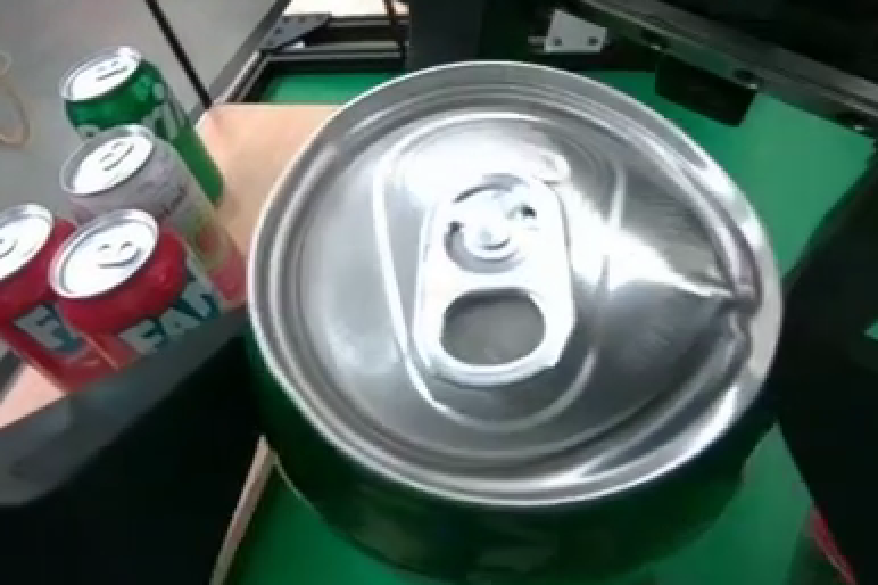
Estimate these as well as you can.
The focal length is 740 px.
**Question:** Would the centre of the photo get closer to the green Sprite can near x=114, y=87 if the green Sprite can near x=114, y=87 were nudged slightly rightward? Format: JSON
**Answer:** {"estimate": "yes"}

**Question:** If a vertical line through the gripper splits the frame and I delete the piece holding the red can near x=3, y=253, is it the left or right piece that gets deleted? Format: JSON
**Answer:** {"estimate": "left"}

